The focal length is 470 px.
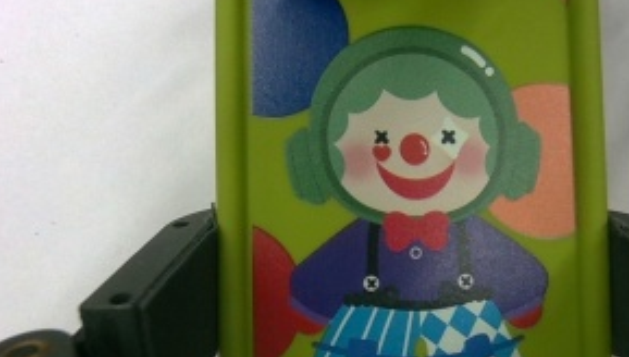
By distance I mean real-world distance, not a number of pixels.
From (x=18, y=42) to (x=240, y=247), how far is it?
0.677 ft

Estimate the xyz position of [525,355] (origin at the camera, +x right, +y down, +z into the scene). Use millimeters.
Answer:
(37, 31, 77)

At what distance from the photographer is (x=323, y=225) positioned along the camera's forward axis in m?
0.08

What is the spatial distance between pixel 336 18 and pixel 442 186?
0.04 m

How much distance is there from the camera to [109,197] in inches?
7.19

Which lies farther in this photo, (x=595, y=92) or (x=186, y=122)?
(x=186, y=122)

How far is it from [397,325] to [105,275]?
0.12 metres

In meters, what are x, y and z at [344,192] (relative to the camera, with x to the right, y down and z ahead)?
(0.006, 0.003, 0.083)

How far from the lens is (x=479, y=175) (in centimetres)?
8.0

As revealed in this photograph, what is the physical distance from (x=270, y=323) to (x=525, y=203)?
0.05 m

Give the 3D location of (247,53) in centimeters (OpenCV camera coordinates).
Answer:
(-1.2, -2.2, 8.6)

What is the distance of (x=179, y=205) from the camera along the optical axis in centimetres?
17.7

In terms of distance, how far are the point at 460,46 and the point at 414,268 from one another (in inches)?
1.56

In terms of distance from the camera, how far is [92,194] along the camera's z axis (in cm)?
18.4

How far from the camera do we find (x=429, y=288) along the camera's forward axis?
0.259 ft

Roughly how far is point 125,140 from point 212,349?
135mm

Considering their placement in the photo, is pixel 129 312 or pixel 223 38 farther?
pixel 223 38

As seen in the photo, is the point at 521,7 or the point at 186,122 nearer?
the point at 521,7

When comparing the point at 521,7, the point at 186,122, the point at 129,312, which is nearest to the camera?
the point at 129,312

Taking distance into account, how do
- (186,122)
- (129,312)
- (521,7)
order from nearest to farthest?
(129,312) → (521,7) → (186,122)

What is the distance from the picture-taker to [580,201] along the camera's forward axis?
7.7cm

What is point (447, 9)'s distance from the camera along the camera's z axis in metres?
0.08

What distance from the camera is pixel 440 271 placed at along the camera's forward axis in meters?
0.08
